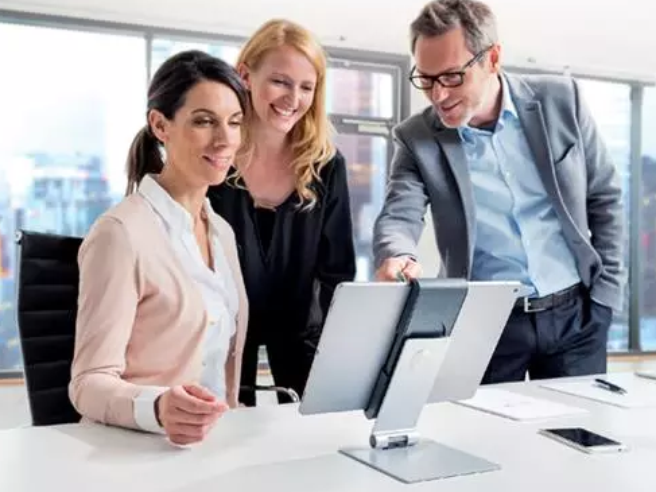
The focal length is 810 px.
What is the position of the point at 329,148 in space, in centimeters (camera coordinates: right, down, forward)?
(0, -23, 195)

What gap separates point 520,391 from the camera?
155 centimetres

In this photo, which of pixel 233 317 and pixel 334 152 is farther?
pixel 334 152

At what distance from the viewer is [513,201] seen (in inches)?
74.5

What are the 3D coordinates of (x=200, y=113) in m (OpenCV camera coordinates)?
(-0.24, -0.25, 1.53)

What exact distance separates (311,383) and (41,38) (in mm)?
3535

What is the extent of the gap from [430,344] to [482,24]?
995mm

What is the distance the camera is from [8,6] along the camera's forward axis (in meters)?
3.92

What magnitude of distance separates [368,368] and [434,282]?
144 millimetres

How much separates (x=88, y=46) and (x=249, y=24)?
2.81 ft

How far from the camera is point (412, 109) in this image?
4.83 m

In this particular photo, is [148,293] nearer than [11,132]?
Yes

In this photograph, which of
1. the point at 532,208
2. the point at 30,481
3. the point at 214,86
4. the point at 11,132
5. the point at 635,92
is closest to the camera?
the point at 30,481

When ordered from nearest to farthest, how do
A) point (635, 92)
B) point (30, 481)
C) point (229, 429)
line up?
point (30, 481) < point (229, 429) < point (635, 92)

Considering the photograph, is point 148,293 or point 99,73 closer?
point 148,293

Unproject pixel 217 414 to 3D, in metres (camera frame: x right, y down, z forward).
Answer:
(-0.14, 0.21, 1.01)

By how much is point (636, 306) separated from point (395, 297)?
514cm

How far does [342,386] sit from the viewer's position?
1.05m

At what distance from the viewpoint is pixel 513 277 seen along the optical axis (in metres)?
1.89

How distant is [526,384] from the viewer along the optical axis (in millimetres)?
1614

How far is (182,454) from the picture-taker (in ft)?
3.48

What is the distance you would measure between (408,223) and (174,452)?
101 cm

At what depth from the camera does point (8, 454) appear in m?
1.05
